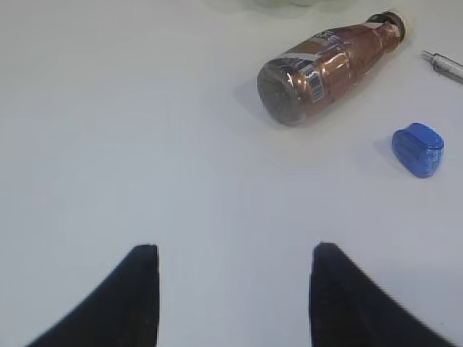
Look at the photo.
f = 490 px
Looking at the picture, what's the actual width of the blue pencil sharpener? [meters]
0.039
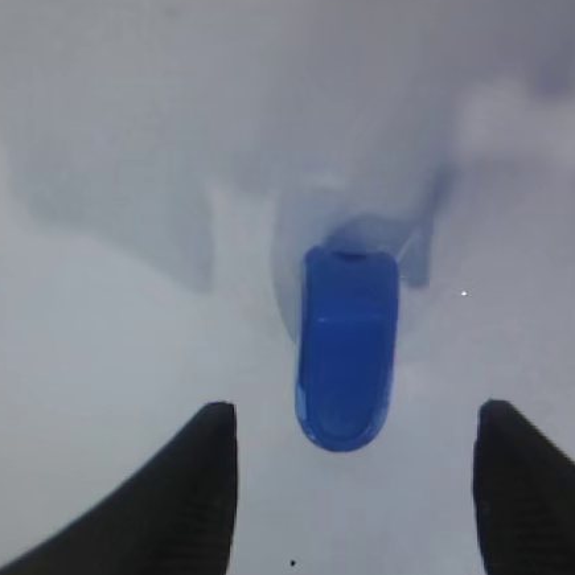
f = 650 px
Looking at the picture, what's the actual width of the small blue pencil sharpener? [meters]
0.018
